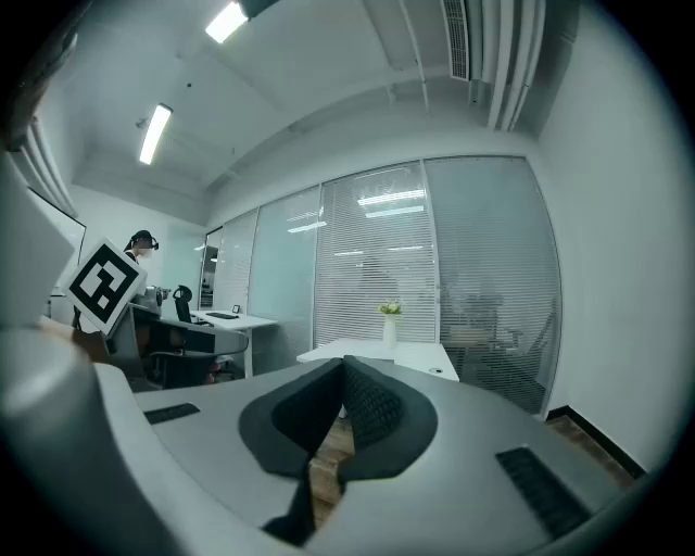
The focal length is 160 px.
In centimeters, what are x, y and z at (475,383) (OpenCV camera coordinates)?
(94.4, 80.8, 89.8)

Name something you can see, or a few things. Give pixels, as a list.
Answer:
- person (139, 251)

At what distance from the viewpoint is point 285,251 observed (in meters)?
1.747

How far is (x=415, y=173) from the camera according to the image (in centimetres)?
129.9

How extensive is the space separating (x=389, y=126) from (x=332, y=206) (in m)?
1.180

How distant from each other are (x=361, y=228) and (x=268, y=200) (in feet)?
4.810

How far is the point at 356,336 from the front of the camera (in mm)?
1299

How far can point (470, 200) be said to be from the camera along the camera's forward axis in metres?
1.079

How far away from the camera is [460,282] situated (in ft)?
3.478

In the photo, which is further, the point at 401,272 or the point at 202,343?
the point at 401,272

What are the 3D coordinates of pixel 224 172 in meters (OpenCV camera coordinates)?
(-2.289, -1.912, 2.322)

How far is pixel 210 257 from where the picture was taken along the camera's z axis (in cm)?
264.8

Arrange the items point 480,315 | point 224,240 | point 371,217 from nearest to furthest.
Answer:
point 480,315 < point 371,217 < point 224,240

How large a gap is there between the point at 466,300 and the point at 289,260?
5.462 ft

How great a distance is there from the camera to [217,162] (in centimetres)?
209.0

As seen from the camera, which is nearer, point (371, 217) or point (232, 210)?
point (371, 217)

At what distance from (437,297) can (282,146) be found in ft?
9.875

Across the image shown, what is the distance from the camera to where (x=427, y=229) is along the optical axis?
3.945 ft
